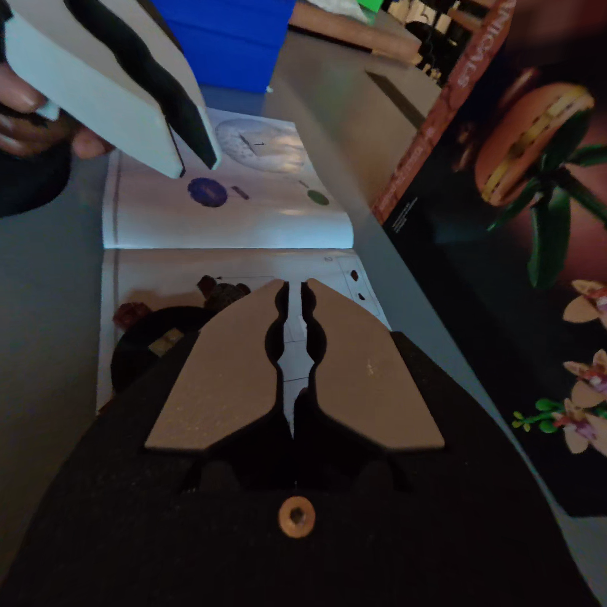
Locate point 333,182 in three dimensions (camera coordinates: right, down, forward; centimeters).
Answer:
(2.9, -12.0, 30.6)

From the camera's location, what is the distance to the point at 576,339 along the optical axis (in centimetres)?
16.2

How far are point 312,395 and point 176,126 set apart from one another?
0.13 metres

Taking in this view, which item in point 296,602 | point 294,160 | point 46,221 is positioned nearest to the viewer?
point 296,602

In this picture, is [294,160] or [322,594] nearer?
[322,594]

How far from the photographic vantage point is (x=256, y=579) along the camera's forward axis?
0.139 feet

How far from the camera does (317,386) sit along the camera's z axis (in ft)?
0.25

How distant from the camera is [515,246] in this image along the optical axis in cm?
18.4

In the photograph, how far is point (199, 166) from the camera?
254 millimetres

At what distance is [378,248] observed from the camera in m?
0.27

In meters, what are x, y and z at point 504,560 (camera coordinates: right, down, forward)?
(0.029, 0.038, 0.045)

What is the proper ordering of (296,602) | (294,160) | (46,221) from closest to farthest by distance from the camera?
(296,602) < (46,221) < (294,160)

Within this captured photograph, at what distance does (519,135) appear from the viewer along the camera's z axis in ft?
0.58

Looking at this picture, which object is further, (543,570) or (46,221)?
(46,221)

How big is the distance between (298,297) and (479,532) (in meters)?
0.17

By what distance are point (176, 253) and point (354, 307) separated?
14.0 cm

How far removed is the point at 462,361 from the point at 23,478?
0.25m

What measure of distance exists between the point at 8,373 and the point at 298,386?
13.4 centimetres

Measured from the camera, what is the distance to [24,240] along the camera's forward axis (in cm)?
17.2

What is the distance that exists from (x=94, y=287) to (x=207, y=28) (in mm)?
282

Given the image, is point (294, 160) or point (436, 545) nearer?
point (436, 545)

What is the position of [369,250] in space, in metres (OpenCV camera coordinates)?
(0.056, -0.045, 0.262)

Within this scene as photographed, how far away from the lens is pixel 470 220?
20.7 cm
